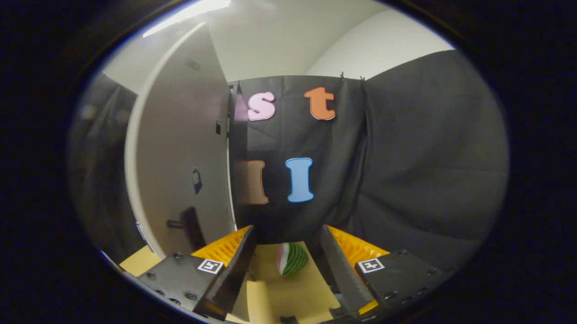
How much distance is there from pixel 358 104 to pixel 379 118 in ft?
0.613

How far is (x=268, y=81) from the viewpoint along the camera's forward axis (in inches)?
34.64

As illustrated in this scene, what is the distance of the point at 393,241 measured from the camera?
0.528m

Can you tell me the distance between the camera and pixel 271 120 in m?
0.873

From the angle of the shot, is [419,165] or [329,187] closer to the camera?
[419,165]

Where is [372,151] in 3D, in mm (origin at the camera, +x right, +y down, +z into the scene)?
(498, -76, 793)

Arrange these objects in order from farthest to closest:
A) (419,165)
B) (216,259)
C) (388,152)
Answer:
(388,152) → (419,165) → (216,259)

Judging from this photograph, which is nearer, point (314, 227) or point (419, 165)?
point (419, 165)

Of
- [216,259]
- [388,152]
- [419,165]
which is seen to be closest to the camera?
[216,259]

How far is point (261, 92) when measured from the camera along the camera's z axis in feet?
2.886

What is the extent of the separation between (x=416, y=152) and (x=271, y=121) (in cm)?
80.6

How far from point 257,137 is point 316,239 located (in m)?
0.851

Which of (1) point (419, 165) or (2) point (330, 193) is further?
(2) point (330, 193)

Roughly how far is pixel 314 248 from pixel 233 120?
1.016 meters

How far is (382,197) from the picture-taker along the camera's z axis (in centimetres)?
68.2

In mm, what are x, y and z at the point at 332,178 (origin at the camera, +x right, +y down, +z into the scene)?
(259, 112, 857)

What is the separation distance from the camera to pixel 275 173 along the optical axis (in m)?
0.880

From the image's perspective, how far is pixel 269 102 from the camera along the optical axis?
87.3 cm

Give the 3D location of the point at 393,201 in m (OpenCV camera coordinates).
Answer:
(0.530, 0.226, 0.606)

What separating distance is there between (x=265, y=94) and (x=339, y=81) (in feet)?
1.690

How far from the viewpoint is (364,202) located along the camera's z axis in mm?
814

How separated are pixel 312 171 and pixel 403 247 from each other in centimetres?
72.5

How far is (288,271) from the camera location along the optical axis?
450 millimetres
